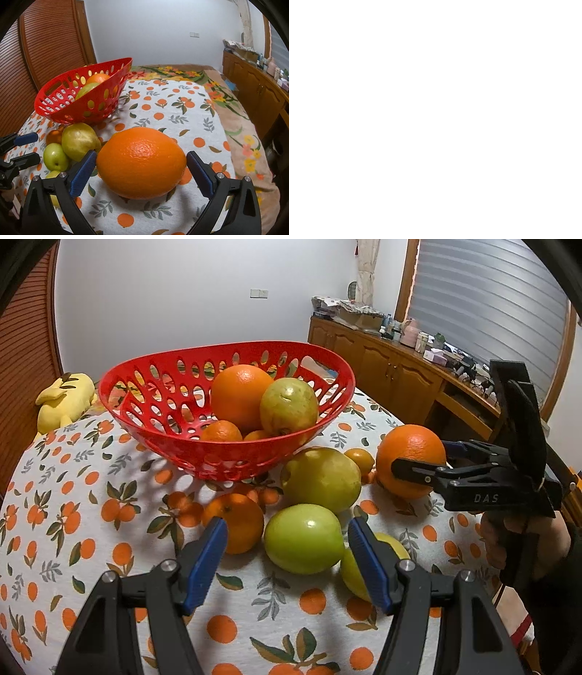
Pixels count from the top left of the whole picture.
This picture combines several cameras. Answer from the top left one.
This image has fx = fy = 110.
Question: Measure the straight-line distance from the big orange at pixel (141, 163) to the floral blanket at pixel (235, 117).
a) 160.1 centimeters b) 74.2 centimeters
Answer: b) 74.2 centimeters

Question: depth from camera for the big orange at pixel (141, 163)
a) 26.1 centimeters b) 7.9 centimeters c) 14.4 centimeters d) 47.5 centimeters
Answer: b) 7.9 centimeters

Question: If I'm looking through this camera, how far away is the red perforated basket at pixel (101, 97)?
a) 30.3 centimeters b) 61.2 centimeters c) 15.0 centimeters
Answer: c) 15.0 centimeters

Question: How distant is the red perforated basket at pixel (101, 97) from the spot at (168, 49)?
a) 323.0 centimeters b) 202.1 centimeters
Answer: b) 202.1 centimeters

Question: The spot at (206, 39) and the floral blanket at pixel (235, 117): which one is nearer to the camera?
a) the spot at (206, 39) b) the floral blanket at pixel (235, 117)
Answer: b) the floral blanket at pixel (235, 117)

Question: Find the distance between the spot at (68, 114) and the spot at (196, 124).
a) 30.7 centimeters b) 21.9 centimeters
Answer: b) 21.9 centimeters

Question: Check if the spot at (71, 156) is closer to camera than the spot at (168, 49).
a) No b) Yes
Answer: b) Yes

